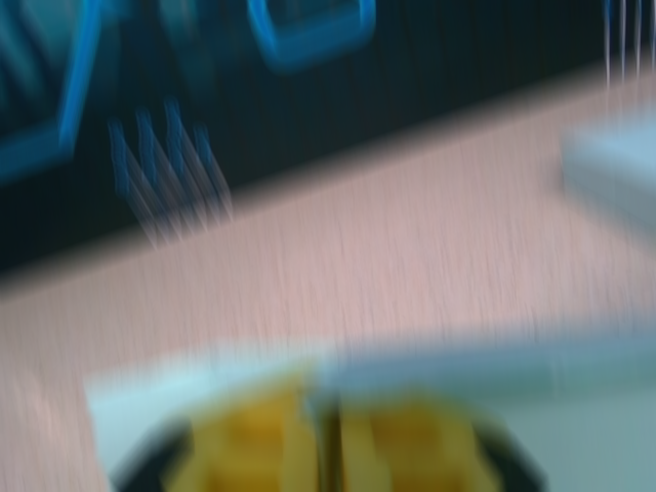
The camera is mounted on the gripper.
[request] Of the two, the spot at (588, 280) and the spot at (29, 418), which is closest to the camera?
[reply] The spot at (588, 280).
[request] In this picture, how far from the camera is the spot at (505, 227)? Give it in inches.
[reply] 11.5 inches.
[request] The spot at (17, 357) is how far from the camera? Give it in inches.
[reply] 14.4 inches.
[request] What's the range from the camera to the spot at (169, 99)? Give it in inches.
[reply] 18.1 inches.
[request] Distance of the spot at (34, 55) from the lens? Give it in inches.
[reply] 16.8 inches.
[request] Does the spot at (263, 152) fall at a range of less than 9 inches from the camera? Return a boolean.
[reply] False
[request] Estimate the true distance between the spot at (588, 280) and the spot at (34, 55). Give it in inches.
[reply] 21.8 inches.
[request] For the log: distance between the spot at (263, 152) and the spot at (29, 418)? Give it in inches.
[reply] 13.7 inches.
